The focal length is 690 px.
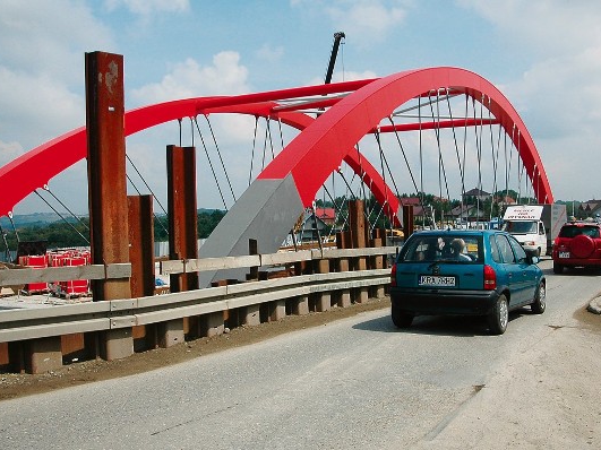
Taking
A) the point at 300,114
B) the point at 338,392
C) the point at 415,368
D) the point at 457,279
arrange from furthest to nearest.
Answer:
the point at 300,114 → the point at 457,279 → the point at 415,368 → the point at 338,392

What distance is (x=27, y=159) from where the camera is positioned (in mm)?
19064

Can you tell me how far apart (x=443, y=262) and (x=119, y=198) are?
188 inches

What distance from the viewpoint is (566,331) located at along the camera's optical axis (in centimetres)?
1039

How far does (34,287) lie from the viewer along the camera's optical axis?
21.6m

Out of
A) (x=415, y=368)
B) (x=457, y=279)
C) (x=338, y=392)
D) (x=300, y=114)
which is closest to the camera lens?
(x=338, y=392)

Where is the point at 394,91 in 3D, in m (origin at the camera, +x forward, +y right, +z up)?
(19.41, 2.64, 3.77)

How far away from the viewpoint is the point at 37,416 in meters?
5.68

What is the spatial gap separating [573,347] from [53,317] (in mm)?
6436

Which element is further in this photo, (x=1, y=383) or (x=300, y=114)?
(x=300, y=114)

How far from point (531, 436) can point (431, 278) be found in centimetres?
509

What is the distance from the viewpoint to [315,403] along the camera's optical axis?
6.07 meters

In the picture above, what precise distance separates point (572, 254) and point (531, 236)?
27.6 feet

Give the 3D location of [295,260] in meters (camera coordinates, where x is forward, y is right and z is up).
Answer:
(12.02, -0.08, -0.62)

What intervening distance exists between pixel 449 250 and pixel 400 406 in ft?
15.5

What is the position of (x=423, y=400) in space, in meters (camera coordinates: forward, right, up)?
(6.18, 1.10, -1.58)

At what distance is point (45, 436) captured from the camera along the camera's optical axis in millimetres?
5118

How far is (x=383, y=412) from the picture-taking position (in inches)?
228

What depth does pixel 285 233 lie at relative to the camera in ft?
44.1

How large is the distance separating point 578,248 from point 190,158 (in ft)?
56.8

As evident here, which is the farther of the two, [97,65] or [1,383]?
[97,65]

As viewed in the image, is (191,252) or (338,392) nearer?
(338,392)

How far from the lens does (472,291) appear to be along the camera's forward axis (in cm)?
1002
